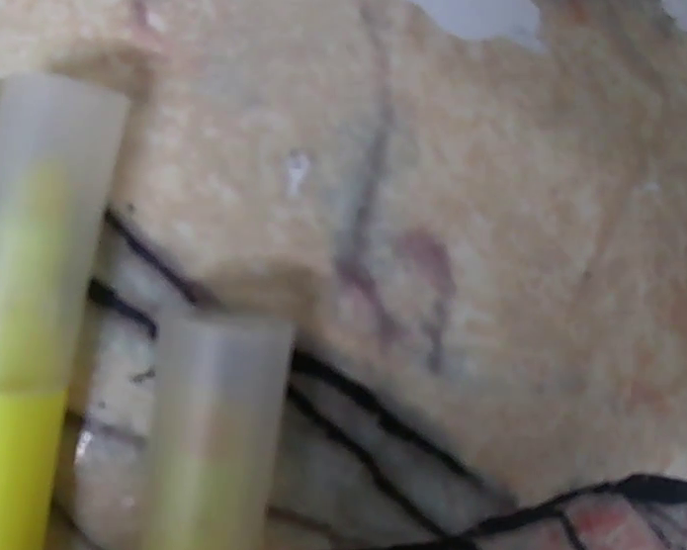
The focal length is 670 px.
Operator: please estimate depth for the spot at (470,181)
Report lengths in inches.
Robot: 3.2
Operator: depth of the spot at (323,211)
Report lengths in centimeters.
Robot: 8.0
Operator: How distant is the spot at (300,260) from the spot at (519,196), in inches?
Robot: 1.1
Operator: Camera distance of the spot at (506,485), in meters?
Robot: 0.086
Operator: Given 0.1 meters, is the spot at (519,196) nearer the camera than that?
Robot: yes
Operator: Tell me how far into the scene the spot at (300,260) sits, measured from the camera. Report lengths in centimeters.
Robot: 8.0
